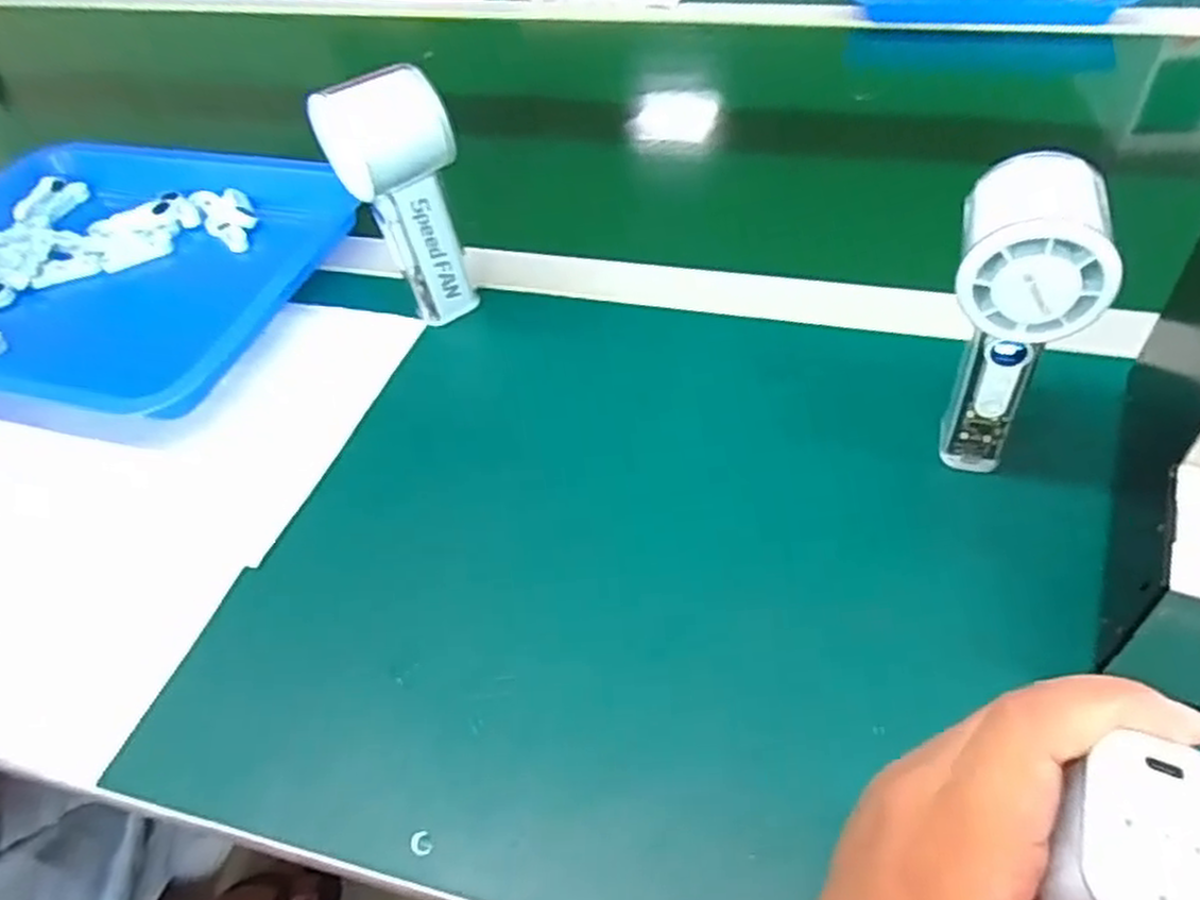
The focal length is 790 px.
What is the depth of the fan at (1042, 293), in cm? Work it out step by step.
Edge pixels: (1023, 154), (992, 471)
Physical size ≈ 14.8 cm
Apparent size = √((1023 − 992)² + (471 − 154)²) = 319 px
Depth = focal length × physical size ÷ apparent size = 790 × 14.8 ÷ 319 = 36.7 cm
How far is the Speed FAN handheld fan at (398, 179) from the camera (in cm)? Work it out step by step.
Edge pixels: (357, 76), (474, 309)
Physical size ≈ 15.6 cm
Apparent size = √((474 − 357)² + (309 − 76)²) = 261 px
Depth = focal length × physical size ÷ apparent size = 790 × 15.6 ÷ 261 = 47.2 cm
